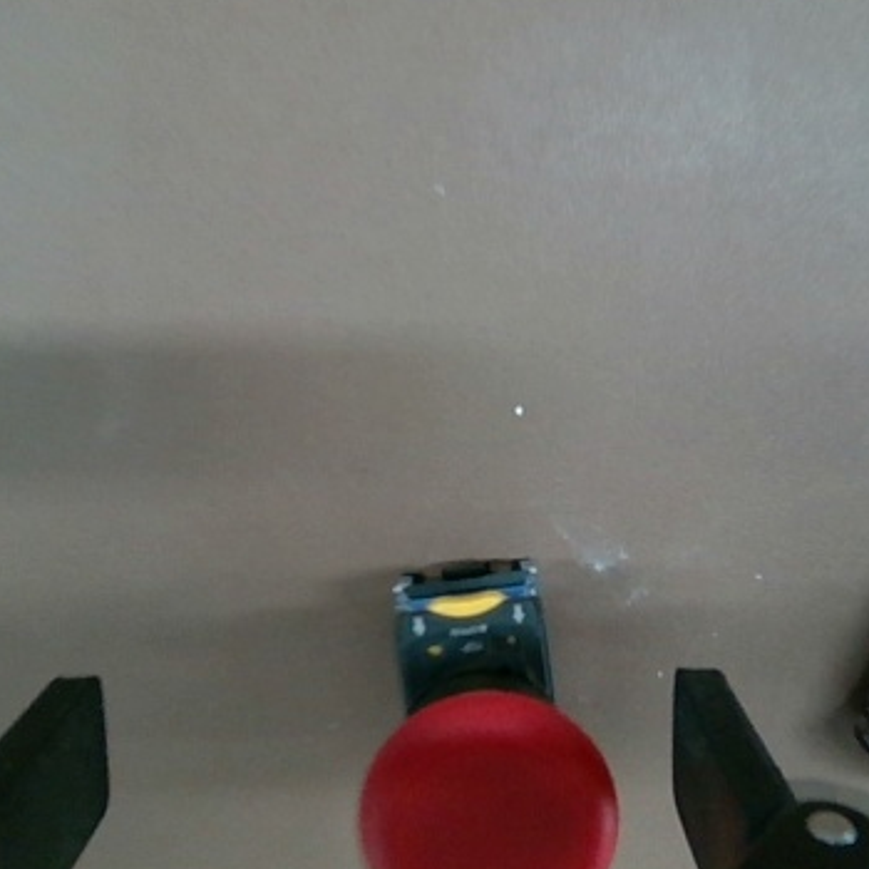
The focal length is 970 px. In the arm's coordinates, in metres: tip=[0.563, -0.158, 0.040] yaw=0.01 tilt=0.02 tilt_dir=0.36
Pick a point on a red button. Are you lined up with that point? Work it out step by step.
Red button: at (487, 815)
Where the gripper would land: (394, 694)
Gap right in the image ≈ 0.015 m
Gap up in the image ≈ -0.005 m
Image right, in the arm's axes = (cos(yaw), sin(yaw)) = (cos(0.01), sin(0.01)) = (1.000, 0.010)
Image up, in the arm's axes = (-sin(yaw), cos(yaw)) = (-0.010, 1.000)
Move = gap right · image right + gap up · image up = 0.015 · (1.000, 0.010) + (-0.005) · (-0.010, 1.000) = (0.015, -0.005) m
Goal = tip + move = (0.563, -0.158) + (0.015, -0.005) = (0.578, -0.163) m
Distance to move = √(0.015² + (-0.005)²) = 0.016 m
Lined up (within 0.02 m)? 0.016 < 0.02, so yes
